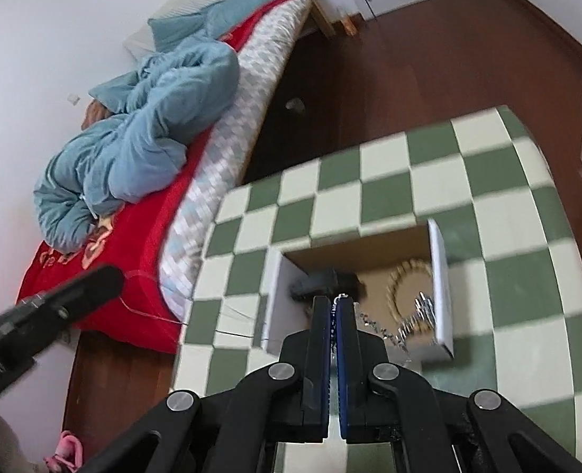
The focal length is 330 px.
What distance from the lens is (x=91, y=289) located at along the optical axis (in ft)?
0.462

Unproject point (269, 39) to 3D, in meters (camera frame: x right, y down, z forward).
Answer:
(-0.114, -0.814, 1.181)

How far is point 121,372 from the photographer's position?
4.410ft

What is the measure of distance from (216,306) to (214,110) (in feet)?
1.796

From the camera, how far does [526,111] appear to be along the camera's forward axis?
33.86 inches

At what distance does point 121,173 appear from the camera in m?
0.740

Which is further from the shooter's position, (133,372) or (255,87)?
(133,372)

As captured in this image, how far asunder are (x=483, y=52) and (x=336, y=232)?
52.59 inches

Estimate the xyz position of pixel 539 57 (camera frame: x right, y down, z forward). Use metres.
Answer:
(1.026, -0.758, 0.921)

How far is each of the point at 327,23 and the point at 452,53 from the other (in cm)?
109.3

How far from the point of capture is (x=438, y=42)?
1.339 m

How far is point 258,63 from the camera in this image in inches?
41.81

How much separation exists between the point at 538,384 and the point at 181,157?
0.792 metres

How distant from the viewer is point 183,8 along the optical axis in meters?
1.916

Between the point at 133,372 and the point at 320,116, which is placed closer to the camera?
the point at 133,372

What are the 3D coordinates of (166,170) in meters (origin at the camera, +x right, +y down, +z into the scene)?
(-0.299, -0.152, 0.729)

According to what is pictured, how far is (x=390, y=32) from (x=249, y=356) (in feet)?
6.457

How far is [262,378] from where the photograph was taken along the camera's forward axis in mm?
79

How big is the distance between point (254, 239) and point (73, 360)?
1843 mm

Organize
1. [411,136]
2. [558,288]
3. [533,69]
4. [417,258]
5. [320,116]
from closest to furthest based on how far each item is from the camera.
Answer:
[558,288]
[417,258]
[411,136]
[533,69]
[320,116]

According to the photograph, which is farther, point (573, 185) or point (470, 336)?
point (573, 185)

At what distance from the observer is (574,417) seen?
0.173m

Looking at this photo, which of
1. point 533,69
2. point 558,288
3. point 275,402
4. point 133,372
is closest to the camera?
point 275,402
